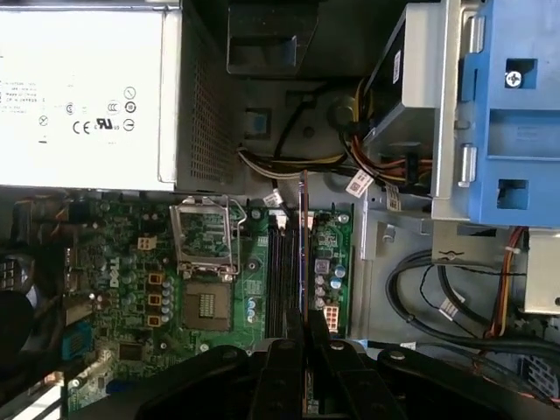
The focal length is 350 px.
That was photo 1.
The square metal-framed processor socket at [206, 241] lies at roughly 29.3cm from the camera.
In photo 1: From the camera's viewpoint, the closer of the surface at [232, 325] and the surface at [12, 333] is the surface at [12, 333].
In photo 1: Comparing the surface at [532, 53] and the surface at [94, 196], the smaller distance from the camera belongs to the surface at [532, 53].
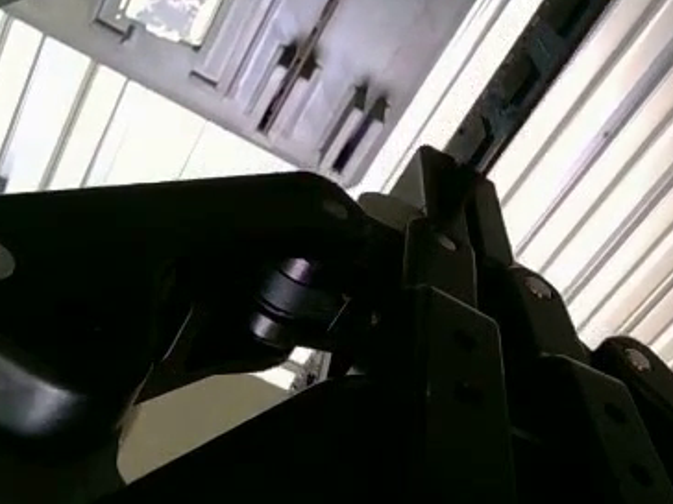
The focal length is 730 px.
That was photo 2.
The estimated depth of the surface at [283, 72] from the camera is 31.6cm.
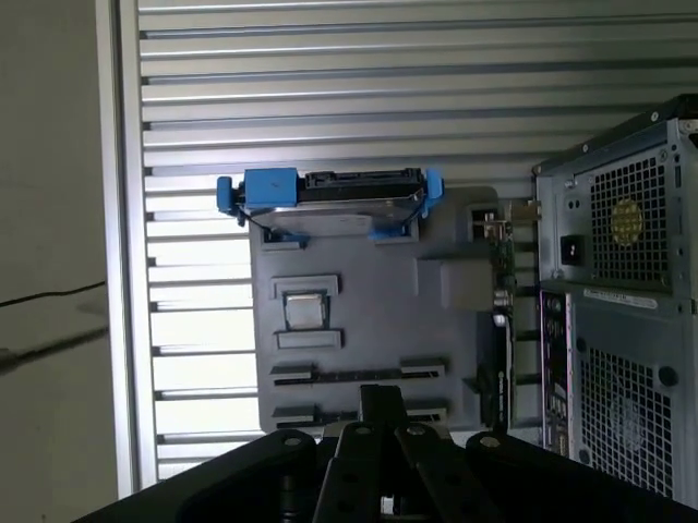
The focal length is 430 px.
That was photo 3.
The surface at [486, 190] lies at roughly 37.7cm from the camera.
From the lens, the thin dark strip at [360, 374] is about 37.1cm away.
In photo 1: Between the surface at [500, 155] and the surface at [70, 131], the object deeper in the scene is the surface at [70, 131].
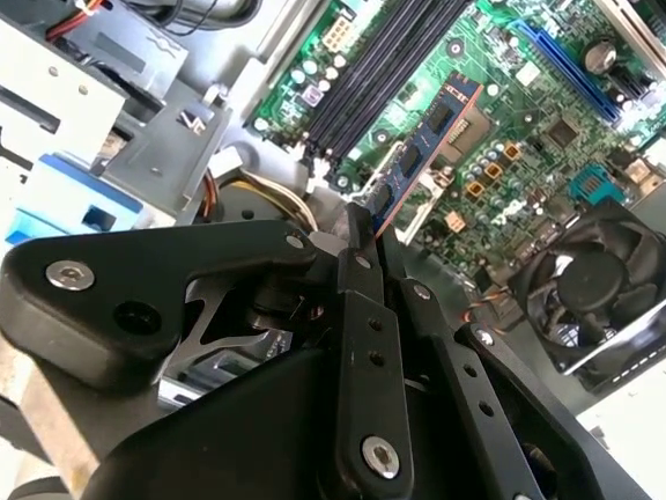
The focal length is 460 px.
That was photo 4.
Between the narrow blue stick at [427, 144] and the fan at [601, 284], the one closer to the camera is the narrow blue stick.
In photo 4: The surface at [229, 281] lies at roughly 9.5cm from the camera.
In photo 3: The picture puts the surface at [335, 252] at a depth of 37.0cm.
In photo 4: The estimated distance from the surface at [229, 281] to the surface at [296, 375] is 2.6cm.
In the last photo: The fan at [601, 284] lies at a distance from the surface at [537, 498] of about 24.8cm.
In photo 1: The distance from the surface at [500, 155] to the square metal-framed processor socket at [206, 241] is 22.4cm.
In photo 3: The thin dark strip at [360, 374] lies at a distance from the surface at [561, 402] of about 16.3cm.
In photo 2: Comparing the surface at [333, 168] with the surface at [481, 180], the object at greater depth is the surface at [333, 168].
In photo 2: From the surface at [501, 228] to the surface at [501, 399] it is 5.9cm.
